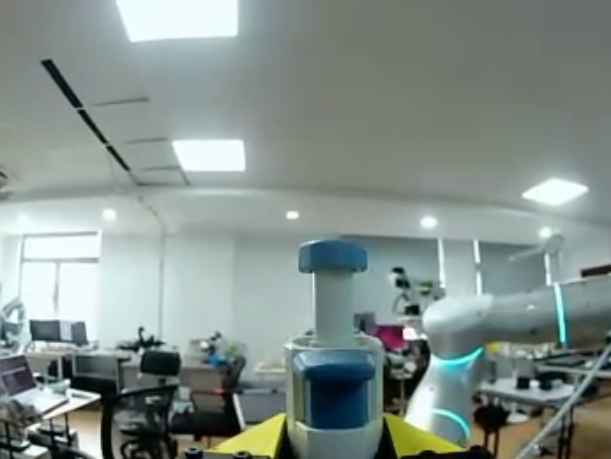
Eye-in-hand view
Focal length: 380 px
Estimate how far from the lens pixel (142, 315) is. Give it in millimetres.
4872

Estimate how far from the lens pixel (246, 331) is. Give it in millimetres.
5010

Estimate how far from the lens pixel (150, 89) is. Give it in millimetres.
2171

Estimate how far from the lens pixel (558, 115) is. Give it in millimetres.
2266

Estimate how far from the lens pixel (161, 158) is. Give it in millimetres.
3178

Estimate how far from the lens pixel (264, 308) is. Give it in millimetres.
5141

